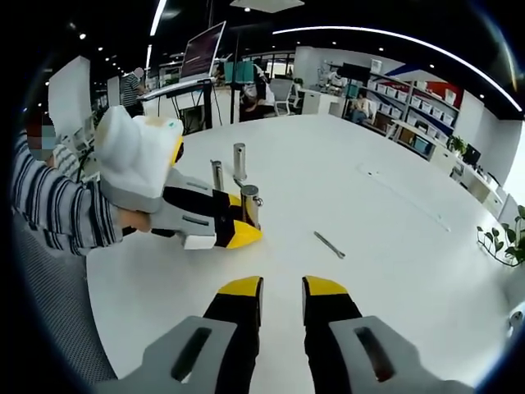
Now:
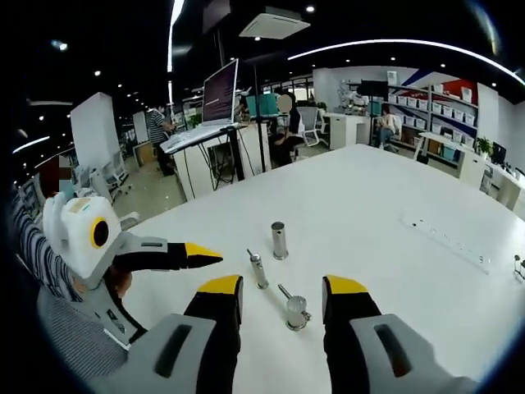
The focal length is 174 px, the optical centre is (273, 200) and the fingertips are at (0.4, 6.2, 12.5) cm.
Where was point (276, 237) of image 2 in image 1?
[237, 157]
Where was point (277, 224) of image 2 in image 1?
[239, 144]
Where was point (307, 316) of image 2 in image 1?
[259, 201]
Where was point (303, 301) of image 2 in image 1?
[255, 189]
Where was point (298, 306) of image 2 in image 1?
[249, 191]
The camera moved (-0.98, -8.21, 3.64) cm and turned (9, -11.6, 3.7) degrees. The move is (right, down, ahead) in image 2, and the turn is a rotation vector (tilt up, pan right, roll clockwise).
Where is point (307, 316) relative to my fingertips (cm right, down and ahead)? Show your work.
Match in image 1: (259, 201)
Lens distortion: too large to triangulate
Estimated depth ≈ 13.7 cm
Right of the camera ≈ 3.2 cm
Down from the camera ≈ 11.0 cm
Offset = (right, down, depth) - fingertips = (3.2, 11.0, 13.7) - (0.4, 6.2, 12.5) = (2.8, 4.8, 1.2) cm
Between the fingers? no
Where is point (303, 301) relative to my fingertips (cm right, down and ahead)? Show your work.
Match in image 1: (255, 189)
Lens distortion: too large to triangulate
Estimated depth ≈ 14.6 cm
Right of the camera ≈ 2.9 cm
Down from the camera ≈ 9.7 cm
Offset = (right, down, depth) - fingertips = (2.9, 9.7, 14.6) - (0.4, 6.2, 12.5) = (2.5, 3.5, 2.1) cm
Between the fingers? no
